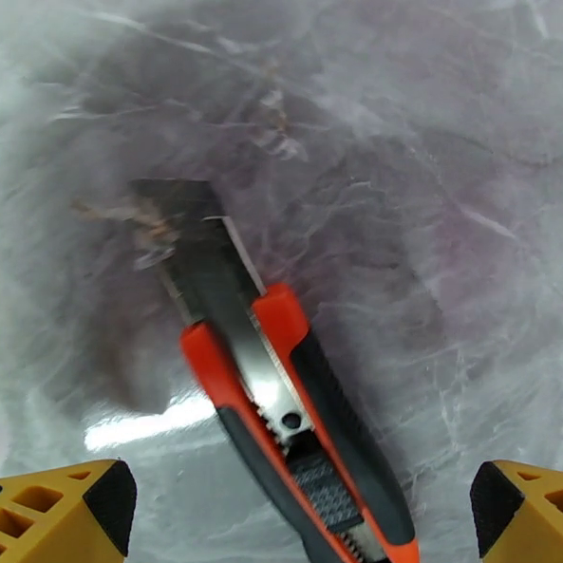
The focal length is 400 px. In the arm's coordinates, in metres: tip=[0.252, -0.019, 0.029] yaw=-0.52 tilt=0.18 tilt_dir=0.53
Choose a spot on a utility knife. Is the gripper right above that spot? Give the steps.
Utility knife: pixel (291, 418)
Where the gripper would land: (307, 469)
Gap right in the picture ≈ -0.003 m
Gap up in the picture ≈ 0.015 m
Picture right, in the arm's axes = (cos(yaw), sin(yaw)) = (cos(-0.52), sin(-0.52)) = (0.868, -0.497)
Picture up, in the arm's axes = (-sin(yaw), cos(yaw)) = (0.497, 0.868)
Move = gap right · picture right + gap up · picture up = -0.003 · (0.868, -0.497) + 0.015 · (0.497, 0.868) = (0.005, 0.015) m
Target = tip + move = (0.252, -0.019) + (0.005, 0.015) = (0.257, -0.004) m
Distance to move = √(0.005² + 0.015²) = 0.016 m
Lined up (within 0.02 m)? 0.016 < 0.02, so yes
